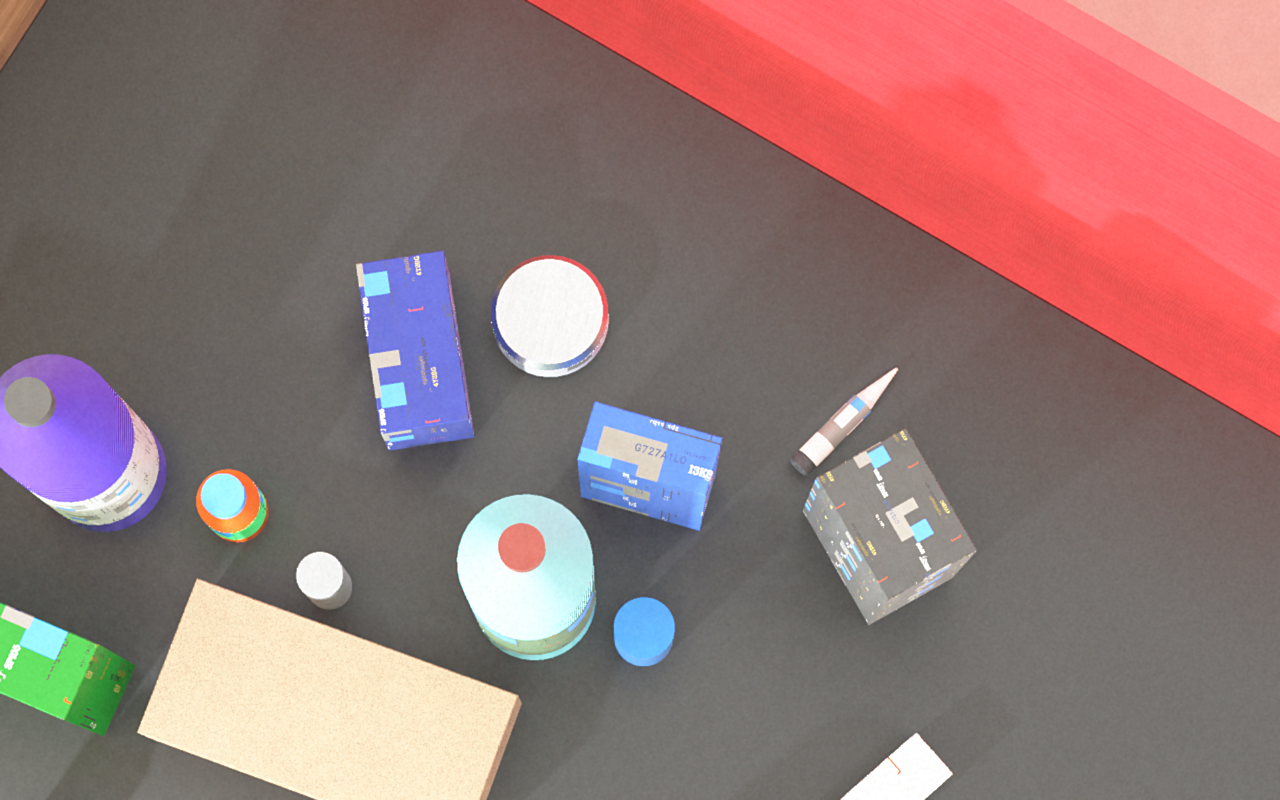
Question: Please determine how far apart the cylinder at x=324, y=580 and point x=309, y=88 are. (in m)
Answer: 0.38

Question: If I'm looking through this camera, how far away is the cylinder at x=324, y=580, in m?
Answer: 2.24

Question: please estimate depth for the marker at x=839, y=427
(in m)
Answer: 2.32

Question: camera to the box at x=887, y=526 distance pls
(in m)
Answer: 2.16

Question: Find the real distance, not the image one, between the box at x=887, y=526 and the can at x=549, y=315. (in m)
Answer: 0.32

Question: How far would I have to move to get from the marker at x=839, y=427 to point x=1, y=118 in a straight line, in m?
Answer: 0.66

